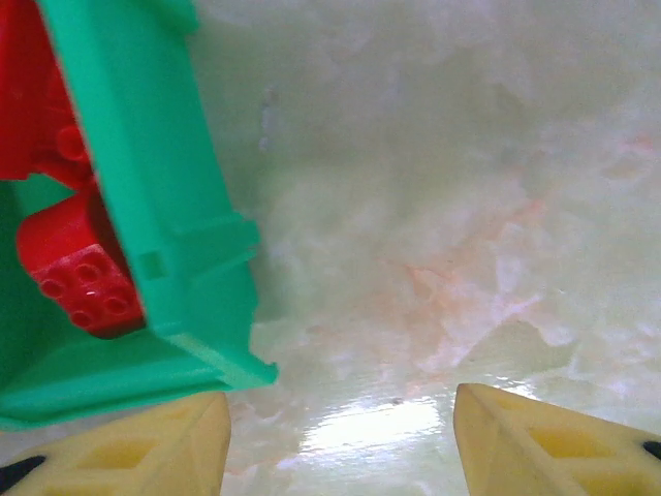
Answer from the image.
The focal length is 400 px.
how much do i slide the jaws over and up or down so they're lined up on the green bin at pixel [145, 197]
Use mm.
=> Aiming the tool tip at the green bin at pixel [145, 197] without moving forward requires 48 millimeters to the left and 42 millimeters up.
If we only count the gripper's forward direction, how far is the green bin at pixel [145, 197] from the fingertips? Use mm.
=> Only counting the approach direction, the green bin at pixel [145, 197] is forward of the fingertip plane by 24 millimeters.
